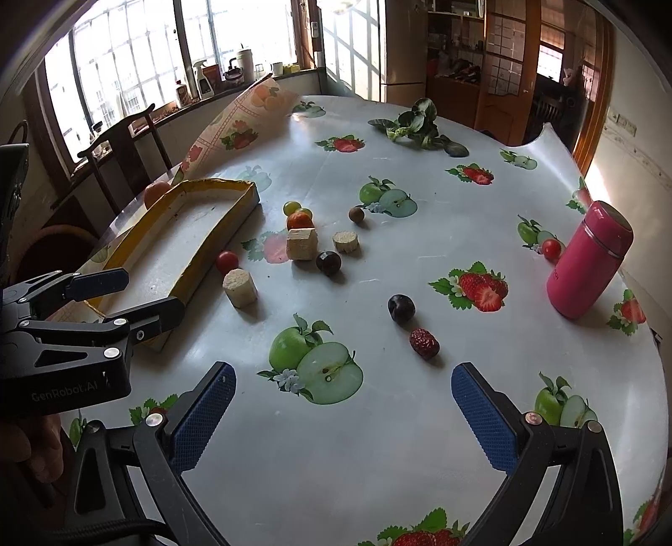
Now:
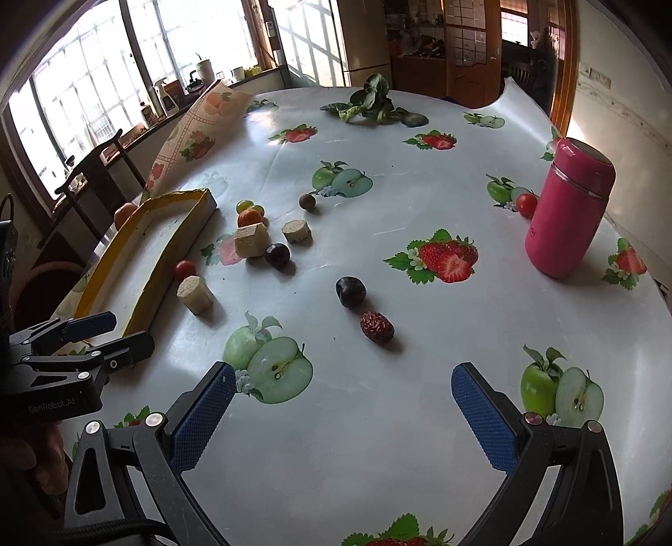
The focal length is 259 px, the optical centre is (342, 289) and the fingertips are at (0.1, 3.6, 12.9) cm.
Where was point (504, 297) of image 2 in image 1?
[526, 329]
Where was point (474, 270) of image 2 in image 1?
[504, 303]
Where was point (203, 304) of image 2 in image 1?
[248, 299]
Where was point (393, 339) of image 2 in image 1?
[437, 356]
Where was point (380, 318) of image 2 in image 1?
[429, 336]
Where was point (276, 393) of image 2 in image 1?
[327, 395]
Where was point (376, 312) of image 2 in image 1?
[425, 330]
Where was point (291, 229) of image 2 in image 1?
[342, 239]
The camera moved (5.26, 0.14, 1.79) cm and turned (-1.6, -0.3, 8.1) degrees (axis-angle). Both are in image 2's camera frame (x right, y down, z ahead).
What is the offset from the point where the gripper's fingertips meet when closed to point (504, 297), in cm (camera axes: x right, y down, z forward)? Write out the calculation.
Same point in image 1: (526, 329)
Lens distortion: too large to triangulate
Depth by eye ≈ 20.3 cm
Right of the camera ≈ 14.7 cm
Down from the camera ≈ 0.7 cm
Offset = (right, down, depth) − fingertips = (14.7, 0.7, 20.3) − (0.1, 3.6, 12.9) = (14.6, -2.9, 7.4) cm
Would closing now pinch that exact spot? no
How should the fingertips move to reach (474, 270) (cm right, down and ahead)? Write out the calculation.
Same point in image 1: (504, 303)
Lens distortion: too large to triangulate
Depth by eye ≈ 22.6 cm
Right of the camera ≈ 12.7 cm
Down from the camera ≈ -1.8 cm
Offset = (right, down, depth) − fingertips = (12.7, -1.8, 22.6) − (0.1, 3.6, 12.9) = (12.6, -5.4, 9.7) cm
Would closing now pinch that exact spot? no
